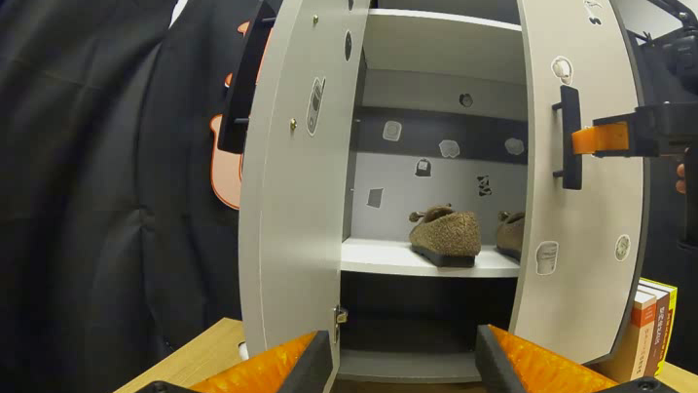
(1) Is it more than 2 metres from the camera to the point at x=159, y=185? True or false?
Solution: false
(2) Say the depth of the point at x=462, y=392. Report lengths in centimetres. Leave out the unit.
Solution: 45.3
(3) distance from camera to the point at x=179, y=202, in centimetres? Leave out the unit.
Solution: 93.1
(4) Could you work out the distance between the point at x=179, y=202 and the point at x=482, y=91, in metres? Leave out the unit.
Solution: 0.962
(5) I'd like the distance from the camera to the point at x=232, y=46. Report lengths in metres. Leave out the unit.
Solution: 0.941
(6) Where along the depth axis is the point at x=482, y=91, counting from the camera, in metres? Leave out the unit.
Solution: 0.615
